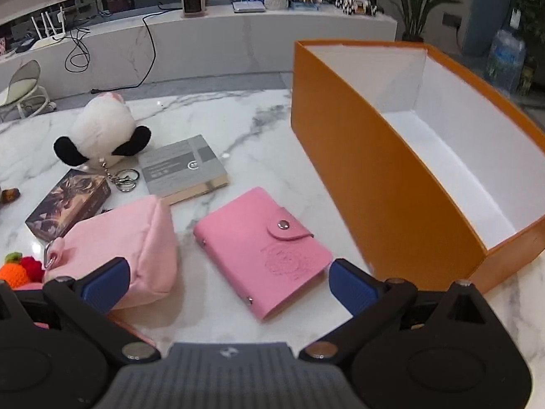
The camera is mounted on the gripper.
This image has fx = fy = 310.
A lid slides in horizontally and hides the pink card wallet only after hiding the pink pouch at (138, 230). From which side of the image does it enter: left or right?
Left

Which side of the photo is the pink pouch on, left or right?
Left

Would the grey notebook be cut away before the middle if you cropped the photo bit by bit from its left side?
Yes

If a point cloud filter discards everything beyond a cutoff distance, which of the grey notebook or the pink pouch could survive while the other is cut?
The pink pouch

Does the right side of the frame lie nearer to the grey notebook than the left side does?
No

